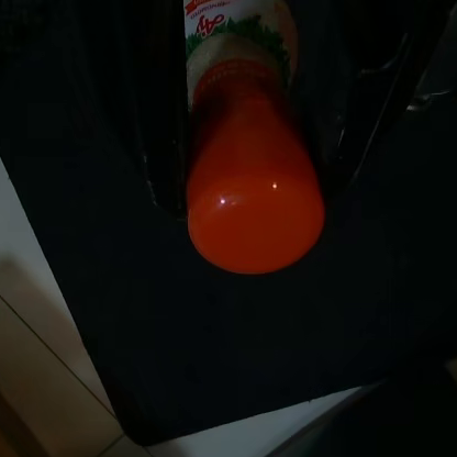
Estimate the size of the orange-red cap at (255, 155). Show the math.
Real size ≈ 3.8 cm
Edges: (255, 78), (255, 272)
Size in pixels = 272 − 78 = 194 px
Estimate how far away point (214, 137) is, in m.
0.079
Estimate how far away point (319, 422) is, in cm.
70.2
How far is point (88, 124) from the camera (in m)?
0.704
